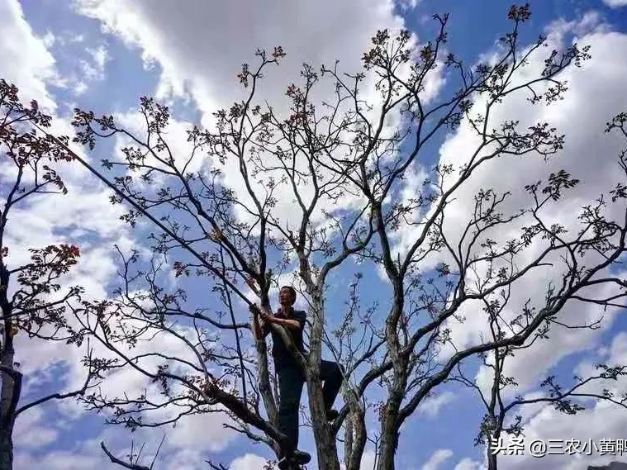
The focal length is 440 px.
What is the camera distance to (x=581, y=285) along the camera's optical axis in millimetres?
5949

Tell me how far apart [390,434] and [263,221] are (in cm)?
292

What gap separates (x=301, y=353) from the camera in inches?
194

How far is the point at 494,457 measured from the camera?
8139 mm

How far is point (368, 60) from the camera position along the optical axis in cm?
715

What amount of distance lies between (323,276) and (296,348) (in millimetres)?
1955

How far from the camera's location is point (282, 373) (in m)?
4.90

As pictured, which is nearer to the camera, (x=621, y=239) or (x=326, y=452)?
(x=326, y=452)

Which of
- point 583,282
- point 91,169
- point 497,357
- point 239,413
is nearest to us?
point 91,169

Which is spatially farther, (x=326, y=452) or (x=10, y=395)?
(x=10, y=395)

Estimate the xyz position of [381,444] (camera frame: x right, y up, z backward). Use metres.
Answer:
(0.81, -2.50, -5.25)

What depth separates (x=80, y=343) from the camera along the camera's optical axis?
632cm

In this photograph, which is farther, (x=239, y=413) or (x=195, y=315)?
(x=195, y=315)

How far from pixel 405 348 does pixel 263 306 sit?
206cm

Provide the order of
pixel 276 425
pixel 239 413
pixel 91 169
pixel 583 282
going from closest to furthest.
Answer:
pixel 91 169
pixel 239 413
pixel 276 425
pixel 583 282

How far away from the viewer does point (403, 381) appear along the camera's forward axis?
17.7 ft

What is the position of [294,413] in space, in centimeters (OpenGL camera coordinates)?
(-20, -187, -459)

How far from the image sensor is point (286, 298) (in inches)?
195

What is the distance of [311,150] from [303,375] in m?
4.02

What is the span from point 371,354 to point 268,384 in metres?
3.88

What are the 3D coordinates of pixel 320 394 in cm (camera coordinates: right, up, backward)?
(8, -178, -491)

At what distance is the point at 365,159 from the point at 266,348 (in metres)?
3.66

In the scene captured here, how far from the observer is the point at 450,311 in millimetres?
6110
